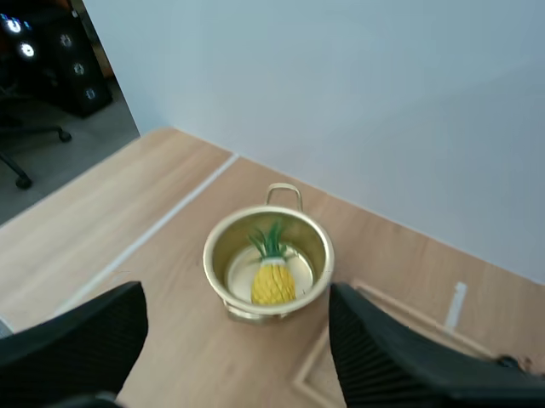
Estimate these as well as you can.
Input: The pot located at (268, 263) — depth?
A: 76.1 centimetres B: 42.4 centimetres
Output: B
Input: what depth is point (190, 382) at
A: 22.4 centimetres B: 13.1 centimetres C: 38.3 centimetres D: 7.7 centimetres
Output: C
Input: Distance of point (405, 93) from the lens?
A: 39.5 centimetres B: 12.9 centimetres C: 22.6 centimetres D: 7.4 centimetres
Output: A
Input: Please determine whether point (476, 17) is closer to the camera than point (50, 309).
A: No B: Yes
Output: B
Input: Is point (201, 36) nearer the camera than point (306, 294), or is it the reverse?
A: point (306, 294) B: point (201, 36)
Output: A
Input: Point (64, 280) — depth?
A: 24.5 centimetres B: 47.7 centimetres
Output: B
